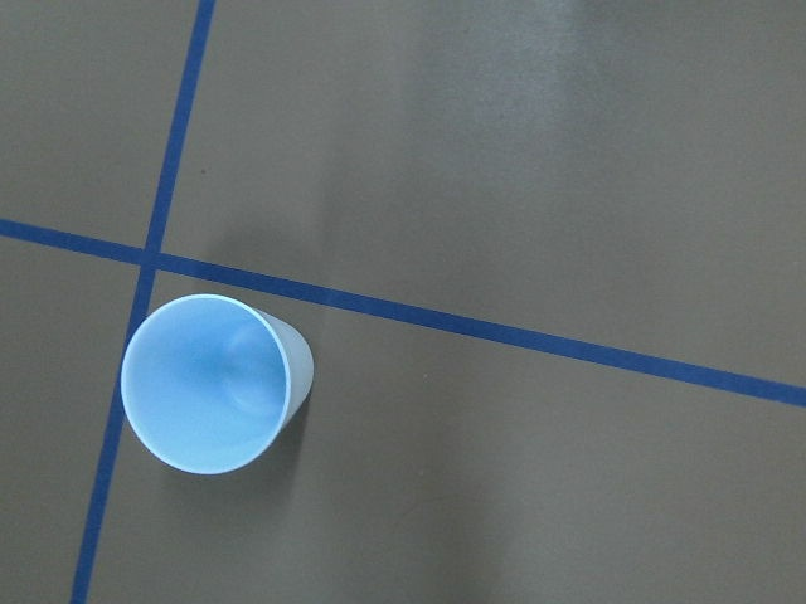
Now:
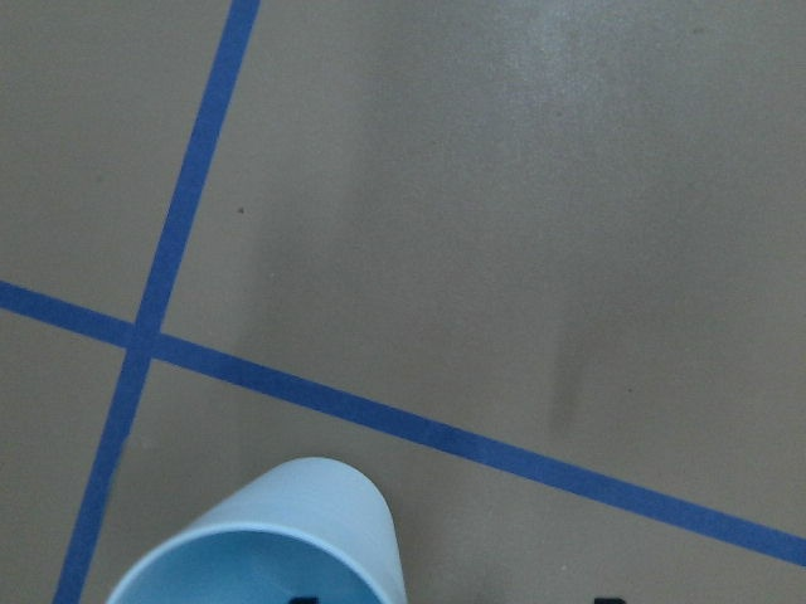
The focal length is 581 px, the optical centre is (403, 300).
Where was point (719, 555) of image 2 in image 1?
[527, 357]
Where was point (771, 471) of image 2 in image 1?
[553, 297]
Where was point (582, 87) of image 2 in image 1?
[403, 71]
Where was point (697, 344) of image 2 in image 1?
[494, 220]
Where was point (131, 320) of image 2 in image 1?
[141, 246]
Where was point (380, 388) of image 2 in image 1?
[299, 271]
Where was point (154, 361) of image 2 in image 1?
[158, 271]
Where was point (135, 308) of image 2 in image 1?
[143, 239]
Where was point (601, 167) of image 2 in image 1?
[420, 118]
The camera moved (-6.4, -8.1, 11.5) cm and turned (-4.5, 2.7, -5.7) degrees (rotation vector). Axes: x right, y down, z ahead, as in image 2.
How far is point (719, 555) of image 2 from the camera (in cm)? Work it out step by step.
Match in image 1: (527, 357)
Lens distortion: small
With the camera's turn undone = (527, 357) rotated by (4.5, -2.7, 5.7) degrees = (494, 321)
Disparity in y = 321 - 555 = -234 px
Pixels from centre = 321 - 300 = 21 px
Depth = (focal length × move down - pixels from centre × move ahead) / disparity = (581 × (-8.1) - 21 × 11.5) / (-234) = (-4706.1 - 241.5) / (-234) = -4947.6 / (-234) = 21.1 cm
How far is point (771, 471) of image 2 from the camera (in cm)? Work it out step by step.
Match in image 1: (553, 297)
Lens distortion: small
With the camera's turn undone = (553, 297) rotated by (4.5, -2.7, 5.7) degrees = (526, 265)
Disparity in x = 526 - 771 = -245 px
Pixels from centre = 526 - 403 = 123 px
Depth = (focal length × move right - pixels from centre × move ahead) / disparity = (581 × (-6.4) - 123 × 11.5) / (-245) = (-3718.4 - 1414.5) / (-245) = -5132.9 / (-245) = 21.0 cm
